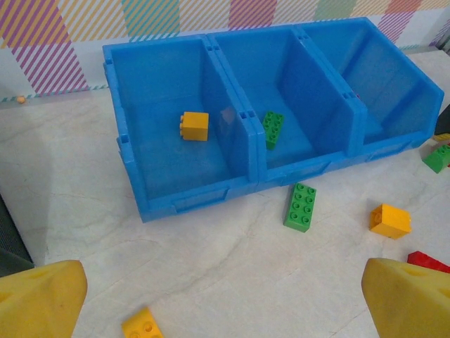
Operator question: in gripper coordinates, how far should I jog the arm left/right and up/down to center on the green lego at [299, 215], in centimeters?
Shift 10.7 centimeters right and 14.9 centimeters down.

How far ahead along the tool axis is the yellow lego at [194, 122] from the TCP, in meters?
Roughly 0.346 meters ahead of the tips.

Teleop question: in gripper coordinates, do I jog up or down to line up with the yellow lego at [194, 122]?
The gripper should go down.

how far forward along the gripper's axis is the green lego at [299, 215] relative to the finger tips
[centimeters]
About 24.5 centimeters, forward only.

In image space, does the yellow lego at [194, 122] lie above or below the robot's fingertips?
In the frame, the yellow lego at [194, 122] is above the robot's fingertips.

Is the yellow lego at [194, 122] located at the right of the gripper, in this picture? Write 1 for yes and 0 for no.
0

